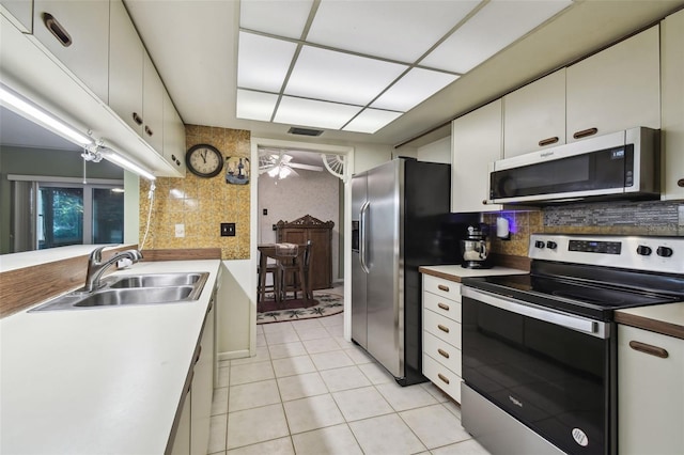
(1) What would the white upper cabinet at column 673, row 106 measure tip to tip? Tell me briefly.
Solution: Looks like 82 centimetres.
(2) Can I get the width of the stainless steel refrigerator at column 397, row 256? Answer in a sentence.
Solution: I'd estimate 83 centimetres.
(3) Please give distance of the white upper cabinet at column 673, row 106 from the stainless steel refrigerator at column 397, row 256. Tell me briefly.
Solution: Roughly 172 centimetres in a straight line.
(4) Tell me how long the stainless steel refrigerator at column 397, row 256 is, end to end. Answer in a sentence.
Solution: I'd put the stainless steel refrigerator at column 397, row 256 at 162 centimetres.
